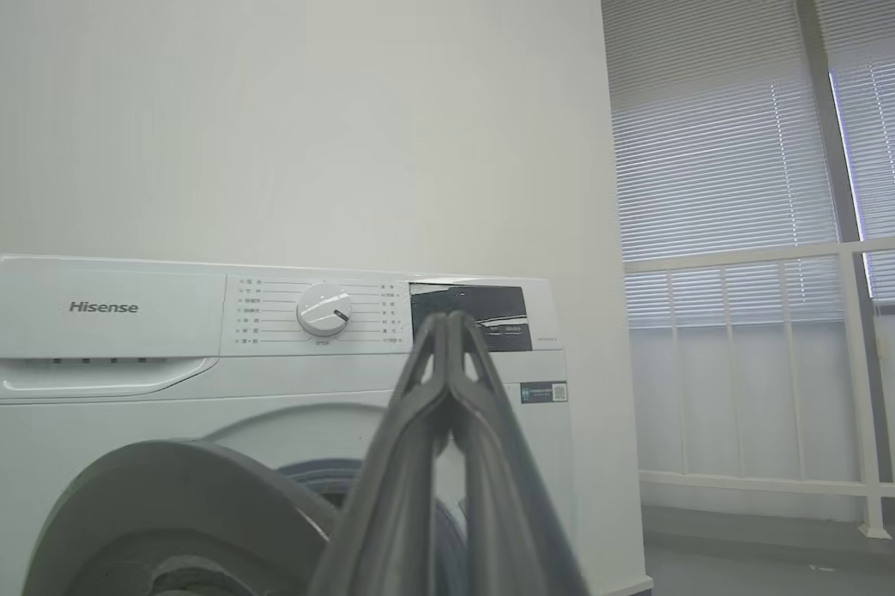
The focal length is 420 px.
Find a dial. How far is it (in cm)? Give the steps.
Position in the image: (323, 310)
Opposite edges: (296, 309), (351, 309)
Apparent size = 351 - 296 = 55 px
Physical size ≈ 5.6 cm
Distance = focal length × physical size / apparent size = 420 × 5.6 / 55 = 42.8 cm
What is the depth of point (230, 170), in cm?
92.1
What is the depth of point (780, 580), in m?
1.255
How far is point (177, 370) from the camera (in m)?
0.397
